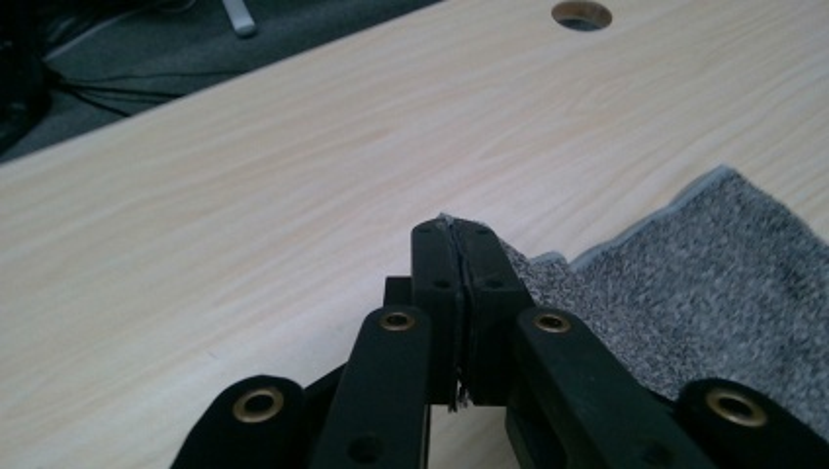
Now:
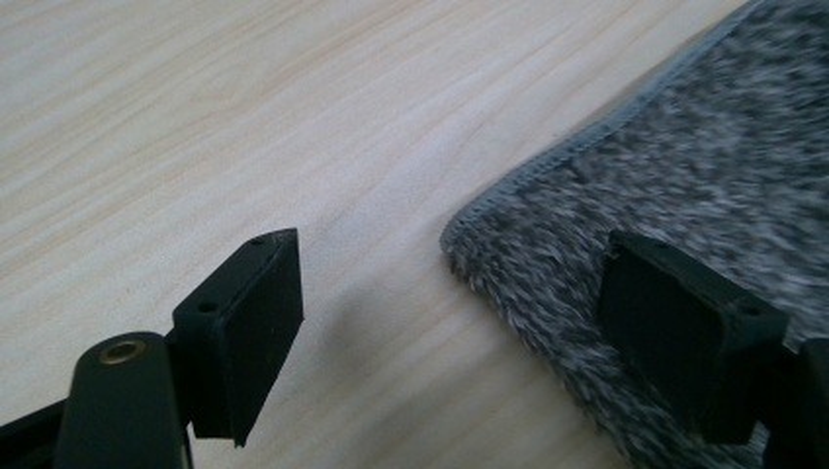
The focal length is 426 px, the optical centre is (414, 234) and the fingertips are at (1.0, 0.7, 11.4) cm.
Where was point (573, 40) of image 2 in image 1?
[582, 199]
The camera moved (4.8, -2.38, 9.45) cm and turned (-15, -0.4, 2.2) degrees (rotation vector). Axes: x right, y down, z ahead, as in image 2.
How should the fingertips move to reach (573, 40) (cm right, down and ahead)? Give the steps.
Same point in image 1: (582, 199)
Lens distortion: small, but the parallax is too slight for a reliable depth
Depth by eye ≈ 14.3 cm
Right of the camera = (x - centre x) * depth / focal length = (573 - 414) * 14.3 / 426 = 5.3 cm
Down from the camera = (y - centre y) * depth / focal length = (40 - 234) * 14.3 / 426 = -6.5 cm
From the fingertips = (right, down, depth) - fingertips = (5.3, -6.5, 14.3) - (1.0, 0.7, 11.4) = (4.3, -7.2, 2.9) cm
Between the fingers? no
